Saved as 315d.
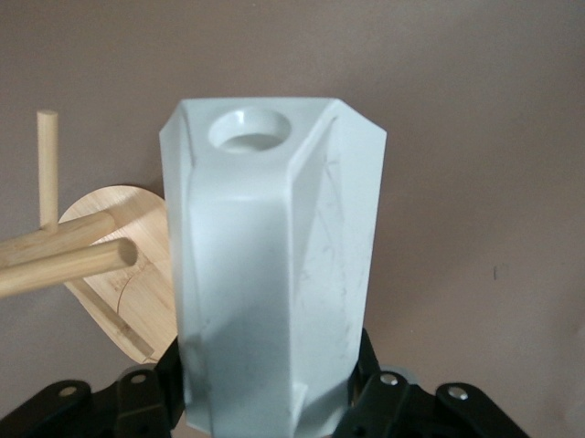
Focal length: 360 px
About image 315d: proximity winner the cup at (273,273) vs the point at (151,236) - The cup at (273,273)
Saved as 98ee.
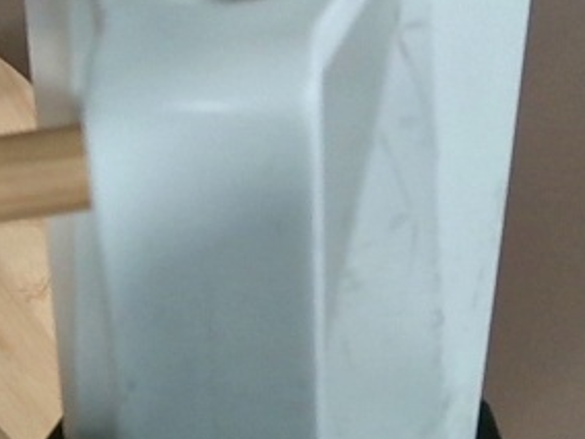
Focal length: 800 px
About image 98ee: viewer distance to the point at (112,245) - 0.087 m
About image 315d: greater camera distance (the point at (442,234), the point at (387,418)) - The point at (442,234)
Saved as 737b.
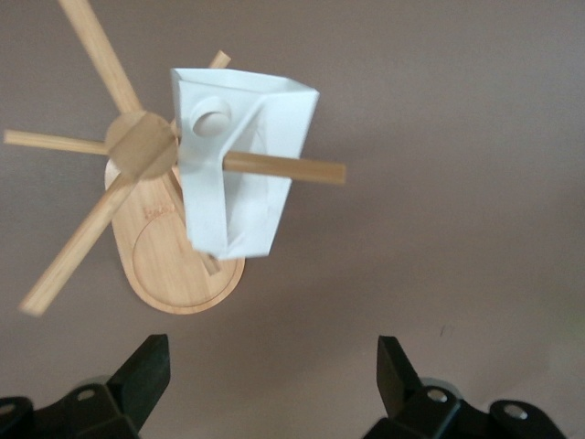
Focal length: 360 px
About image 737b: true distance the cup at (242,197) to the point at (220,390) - 0.380 m
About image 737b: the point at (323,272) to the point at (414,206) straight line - 0.168 m
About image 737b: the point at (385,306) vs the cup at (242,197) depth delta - 0.354 m
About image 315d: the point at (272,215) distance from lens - 0.090 m
